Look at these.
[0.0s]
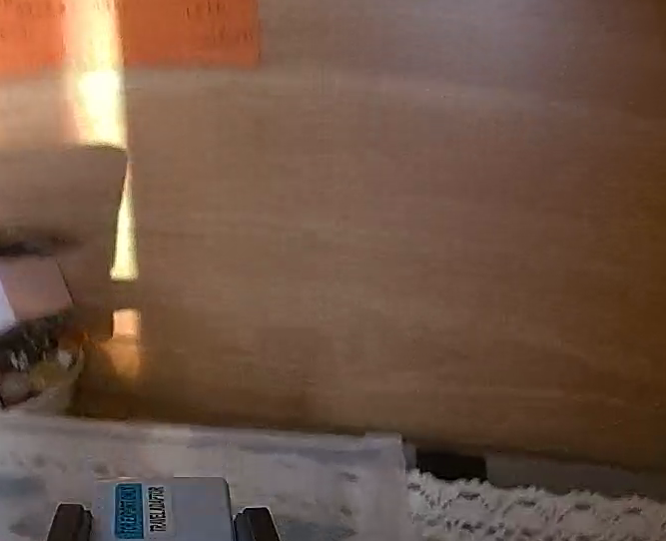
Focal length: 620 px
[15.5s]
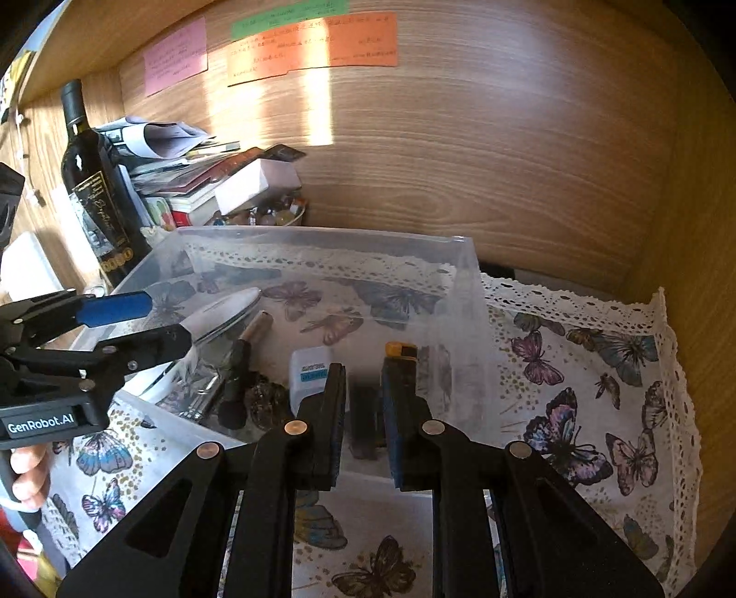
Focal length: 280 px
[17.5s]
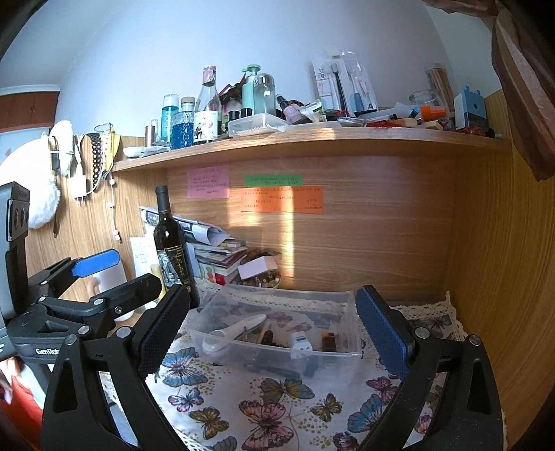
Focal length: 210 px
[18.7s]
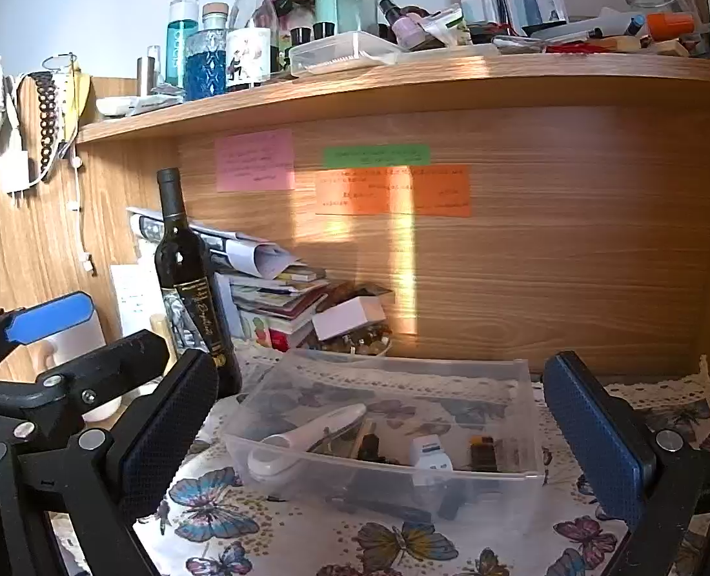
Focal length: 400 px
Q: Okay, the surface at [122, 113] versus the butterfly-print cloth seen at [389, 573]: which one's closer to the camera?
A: the butterfly-print cloth seen at [389, 573]
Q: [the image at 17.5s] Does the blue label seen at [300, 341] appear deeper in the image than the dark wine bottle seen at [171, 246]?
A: no
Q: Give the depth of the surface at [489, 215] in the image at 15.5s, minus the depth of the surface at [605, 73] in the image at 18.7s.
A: 93 mm
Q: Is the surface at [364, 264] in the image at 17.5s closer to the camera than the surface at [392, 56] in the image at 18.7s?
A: no
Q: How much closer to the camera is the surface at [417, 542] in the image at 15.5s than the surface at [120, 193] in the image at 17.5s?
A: 331 mm
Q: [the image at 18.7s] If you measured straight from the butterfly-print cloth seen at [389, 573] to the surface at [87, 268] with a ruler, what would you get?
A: 497 mm
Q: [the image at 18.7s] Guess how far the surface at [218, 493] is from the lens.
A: 322 mm
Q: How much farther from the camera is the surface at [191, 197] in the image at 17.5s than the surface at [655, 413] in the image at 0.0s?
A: 236 mm
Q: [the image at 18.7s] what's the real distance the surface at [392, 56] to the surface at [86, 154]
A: 447 mm
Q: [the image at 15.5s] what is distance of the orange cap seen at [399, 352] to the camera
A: 192 mm
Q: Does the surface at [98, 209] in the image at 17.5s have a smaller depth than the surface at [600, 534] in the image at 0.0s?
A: no
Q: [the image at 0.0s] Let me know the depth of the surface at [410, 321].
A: 344 mm
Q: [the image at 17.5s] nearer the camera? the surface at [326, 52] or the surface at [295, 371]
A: the surface at [295, 371]
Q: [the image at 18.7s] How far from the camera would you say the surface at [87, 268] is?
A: 452 mm
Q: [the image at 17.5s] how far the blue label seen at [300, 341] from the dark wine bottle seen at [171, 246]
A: 309 mm
